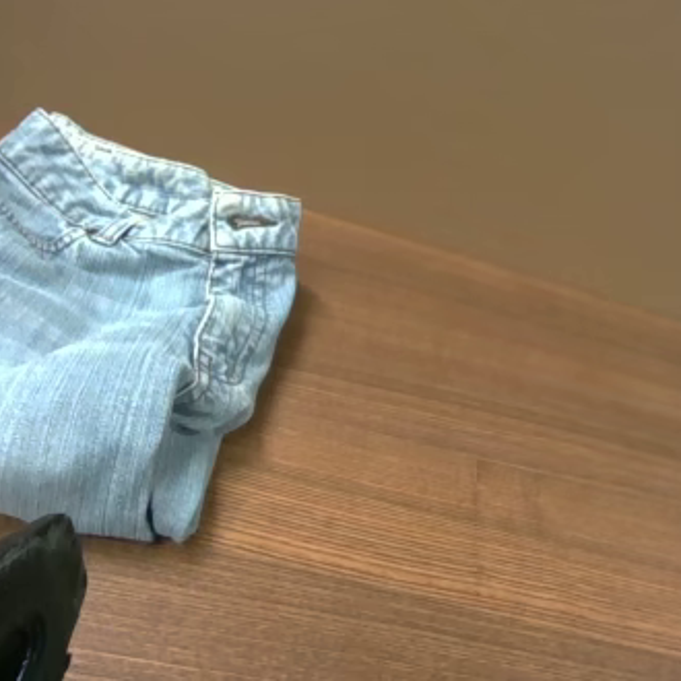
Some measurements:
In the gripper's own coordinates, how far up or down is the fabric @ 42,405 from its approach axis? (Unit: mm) down 71 mm
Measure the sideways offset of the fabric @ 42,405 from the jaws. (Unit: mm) left 140 mm
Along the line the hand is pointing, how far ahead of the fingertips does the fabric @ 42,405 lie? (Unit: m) around 0.140 m
